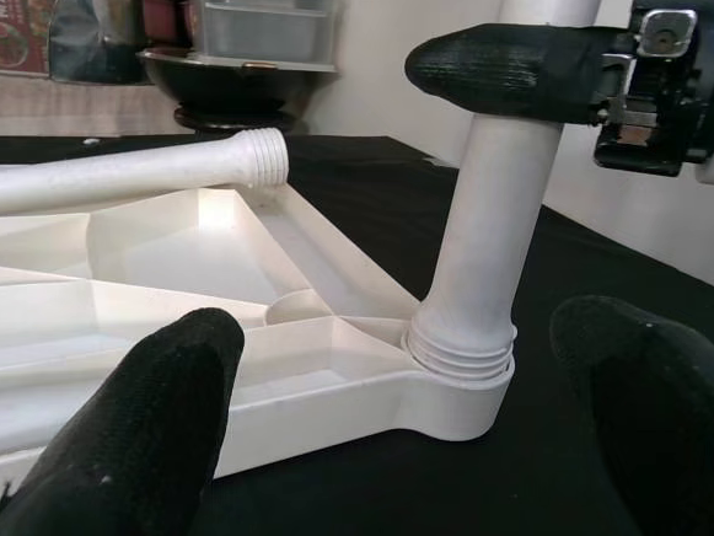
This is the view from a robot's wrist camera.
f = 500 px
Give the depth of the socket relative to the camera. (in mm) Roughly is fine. 227
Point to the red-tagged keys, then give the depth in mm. not in this picture
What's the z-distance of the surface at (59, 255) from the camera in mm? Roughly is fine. 332
